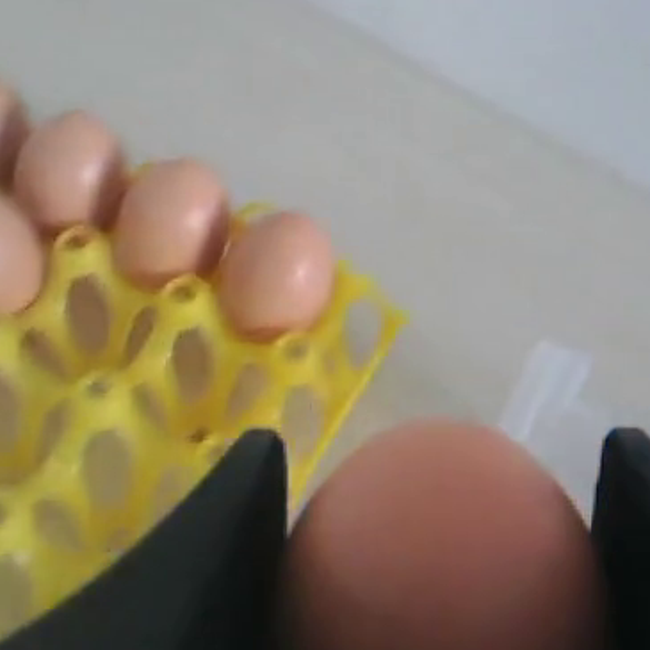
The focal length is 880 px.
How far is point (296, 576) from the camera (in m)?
0.09
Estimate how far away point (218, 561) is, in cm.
8.7
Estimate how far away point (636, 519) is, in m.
0.10
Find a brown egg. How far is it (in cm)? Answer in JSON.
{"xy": [442, 597], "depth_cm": 8.2}
